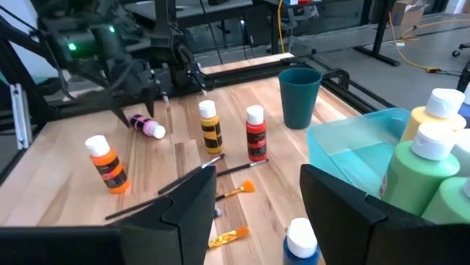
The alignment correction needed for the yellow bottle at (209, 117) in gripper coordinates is 2.5 inches left and 2.5 inches down.
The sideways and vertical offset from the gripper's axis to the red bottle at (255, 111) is 0.5 inches right and 1.8 inches down.
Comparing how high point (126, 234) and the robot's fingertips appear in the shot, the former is lower.
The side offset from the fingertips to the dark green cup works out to 4.2 inches right.
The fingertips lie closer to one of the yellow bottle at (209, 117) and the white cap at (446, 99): the white cap.
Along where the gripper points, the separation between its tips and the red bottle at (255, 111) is 10.6 inches.
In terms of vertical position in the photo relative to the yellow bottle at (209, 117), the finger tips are further down.
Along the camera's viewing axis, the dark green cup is 16.9 inches out.
